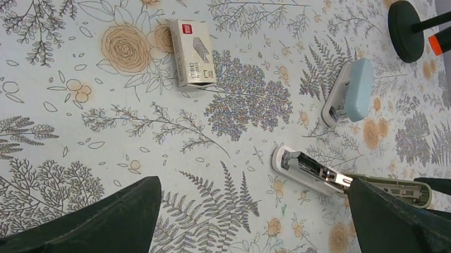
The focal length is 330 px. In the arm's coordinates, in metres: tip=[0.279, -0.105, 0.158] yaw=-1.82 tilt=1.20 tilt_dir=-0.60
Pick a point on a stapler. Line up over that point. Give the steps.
Stapler: at (291, 163)
Where the gripper would land: (136, 193)
Gap right in the image ≈ 0.159 m
Gap up in the image ≈ 0.037 m
Image right, in the arm's axes = (cos(yaw), sin(yaw)) = (cos(-1.82), sin(-1.82)) = (-0.247, -0.969)
Image up, in the arm's axes = (-sin(yaw), cos(yaw)) = (0.969, -0.247)
Move = gap right * image right + gap up * image up = 0.159 * (-0.247, -0.969) + 0.037 * (0.969, -0.247) = (-0.003, -0.163) m
Target = tip + move = (0.279, -0.105) + (-0.003, -0.163) = (0.276, -0.268) m
Distance to move = sqrt((-0.003)^2 + (-0.163)^2) = 0.163 m
Already lined up (within 0.02 m)? 0.163 >= 0.02, so no
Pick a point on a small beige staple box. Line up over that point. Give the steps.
Small beige staple box: at (194, 54)
Where the gripper would land: (136, 193)
Gap right in the image ≈ 0.031 m
Gap up in the image ≈ 0.118 m
Image right, in the arm's axes = (cos(yaw), sin(yaw)) = (cos(-1.82), sin(-1.82)) = (-0.247, -0.969)
Image up, in the arm's axes = (-sin(yaw), cos(yaw)) = (0.969, -0.247)
Move = gap right * image right + gap up * image up = 0.031 * (-0.247, -0.969) + 0.118 * (0.969, -0.247) = (0.107, -0.059) m
Target = tip + move = (0.279, -0.105) + (0.107, -0.059) = (0.386, -0.164) m
Distance to move = sqrt(0.107^2 + (-0.059)^2) = 0.122 m
Already lined up (within 0.02 m)? 0.122 >= 0.02, so no
